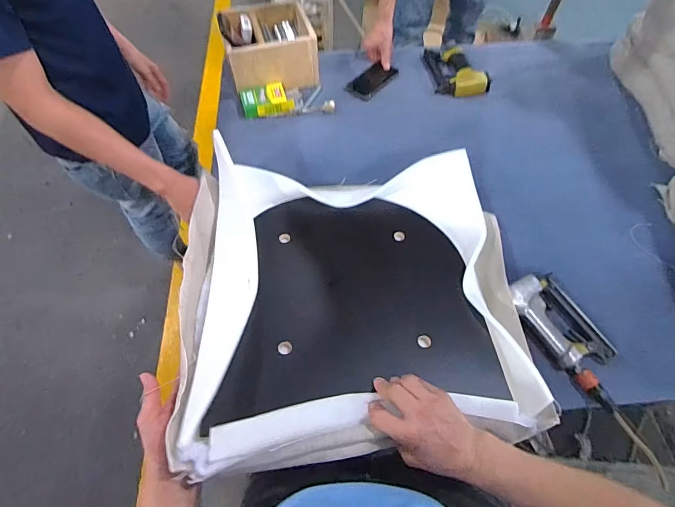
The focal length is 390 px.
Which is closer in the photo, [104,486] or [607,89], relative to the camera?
[607,89]

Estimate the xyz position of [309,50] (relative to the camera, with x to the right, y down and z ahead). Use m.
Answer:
(-0.071, -0.514, 0.987)

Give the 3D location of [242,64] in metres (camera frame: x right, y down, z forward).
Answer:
(-0.237, -0.470, 0.968)

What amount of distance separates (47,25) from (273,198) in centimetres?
47.8

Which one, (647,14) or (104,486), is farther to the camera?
(104,486)

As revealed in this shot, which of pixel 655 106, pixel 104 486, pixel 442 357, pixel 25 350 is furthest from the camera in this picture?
pixel 25 350

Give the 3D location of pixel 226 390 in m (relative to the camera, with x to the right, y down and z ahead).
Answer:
(-0.152, 0.187, 0.532)

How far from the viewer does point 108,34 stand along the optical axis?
805mm

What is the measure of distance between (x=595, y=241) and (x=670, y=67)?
0.531m

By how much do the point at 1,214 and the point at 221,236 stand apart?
5.474 ft

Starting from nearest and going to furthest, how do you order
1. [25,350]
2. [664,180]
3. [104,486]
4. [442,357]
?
[442,357]
[664,180]
[104,486]
[25,350]

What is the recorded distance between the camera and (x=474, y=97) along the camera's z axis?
1.030 meters

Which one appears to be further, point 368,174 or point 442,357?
point 368,174

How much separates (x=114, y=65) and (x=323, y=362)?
2.509 ft

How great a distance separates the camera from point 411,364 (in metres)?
0.602

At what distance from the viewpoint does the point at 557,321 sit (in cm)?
73.3

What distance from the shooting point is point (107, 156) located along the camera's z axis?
0.720 metres

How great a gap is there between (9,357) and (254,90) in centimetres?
145.9

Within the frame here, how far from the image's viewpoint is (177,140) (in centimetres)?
121.3

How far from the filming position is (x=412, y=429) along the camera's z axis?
48.3 cm

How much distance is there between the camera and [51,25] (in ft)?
2.218

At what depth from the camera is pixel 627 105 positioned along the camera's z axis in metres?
1.057

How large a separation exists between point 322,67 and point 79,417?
4.859 feet
